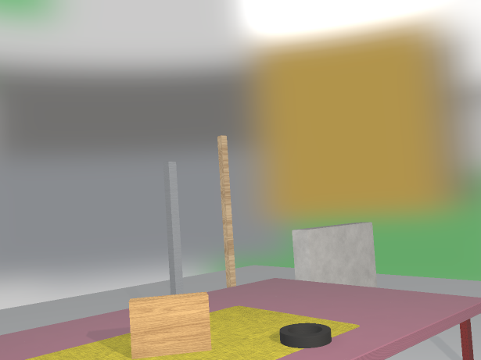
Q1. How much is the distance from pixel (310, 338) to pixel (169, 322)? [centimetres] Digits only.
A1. 29.5

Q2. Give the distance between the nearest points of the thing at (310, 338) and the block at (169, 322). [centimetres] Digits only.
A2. 15.1

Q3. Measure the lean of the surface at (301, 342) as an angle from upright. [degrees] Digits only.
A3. 0

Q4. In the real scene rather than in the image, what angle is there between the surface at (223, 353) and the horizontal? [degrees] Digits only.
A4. 0

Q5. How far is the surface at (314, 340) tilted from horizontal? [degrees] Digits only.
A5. 90

